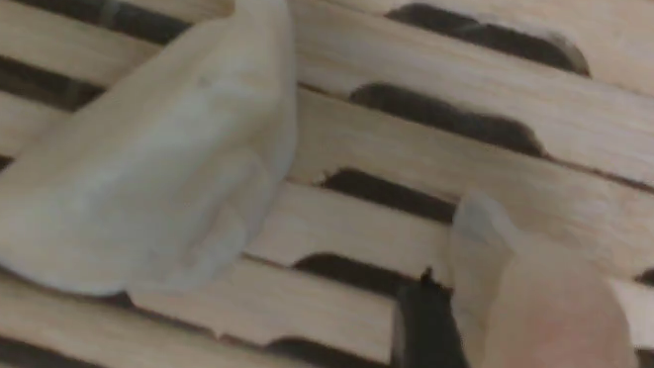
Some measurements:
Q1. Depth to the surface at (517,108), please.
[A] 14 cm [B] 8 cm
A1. A

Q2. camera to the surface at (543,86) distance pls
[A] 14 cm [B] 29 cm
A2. A

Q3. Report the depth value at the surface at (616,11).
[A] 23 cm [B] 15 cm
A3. B

